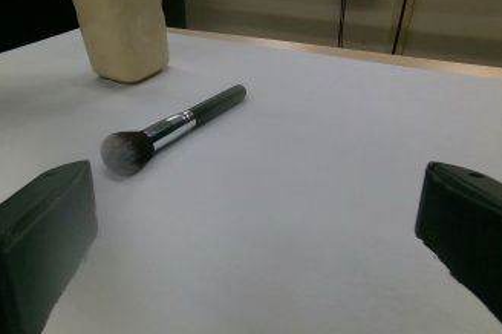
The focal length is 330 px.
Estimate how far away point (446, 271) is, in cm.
17.3
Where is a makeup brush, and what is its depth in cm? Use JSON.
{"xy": [129, 147], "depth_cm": 25.1}
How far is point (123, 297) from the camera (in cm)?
17.3
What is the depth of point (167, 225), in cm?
21.3
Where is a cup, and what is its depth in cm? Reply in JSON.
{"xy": [118, 0], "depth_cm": 34.7}
